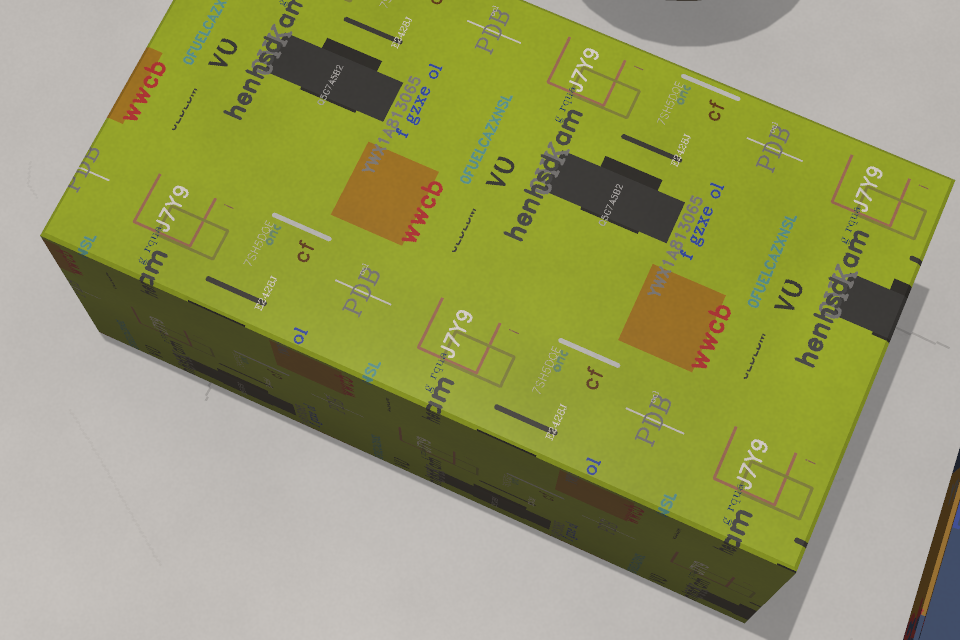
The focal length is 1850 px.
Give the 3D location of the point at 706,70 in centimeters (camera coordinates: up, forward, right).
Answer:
(6.0, 44.5, 5.5)

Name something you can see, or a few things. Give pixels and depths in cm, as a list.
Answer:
- box (509,266): 36.0 cm

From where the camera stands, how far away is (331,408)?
38.9 cm

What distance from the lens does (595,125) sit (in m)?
0.370

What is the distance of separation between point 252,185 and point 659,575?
12.1cm

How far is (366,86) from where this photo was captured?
0.372 metres

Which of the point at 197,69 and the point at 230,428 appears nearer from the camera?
the point at 197,69

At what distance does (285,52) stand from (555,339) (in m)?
0.081

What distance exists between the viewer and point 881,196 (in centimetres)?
36.6

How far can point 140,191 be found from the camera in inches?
14.33

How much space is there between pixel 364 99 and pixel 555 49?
0.040 meters

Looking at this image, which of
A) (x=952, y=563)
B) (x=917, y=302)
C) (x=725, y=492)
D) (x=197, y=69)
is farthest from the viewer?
(x=917, y=302)

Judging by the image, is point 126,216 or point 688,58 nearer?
point 126,216

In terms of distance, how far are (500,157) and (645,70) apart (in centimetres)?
3.5

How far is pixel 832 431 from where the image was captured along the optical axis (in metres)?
0.351

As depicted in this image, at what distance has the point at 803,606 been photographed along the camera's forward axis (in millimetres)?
406

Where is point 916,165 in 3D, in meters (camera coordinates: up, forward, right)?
(0.031, 0.368, 0.087)

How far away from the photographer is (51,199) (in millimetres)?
433
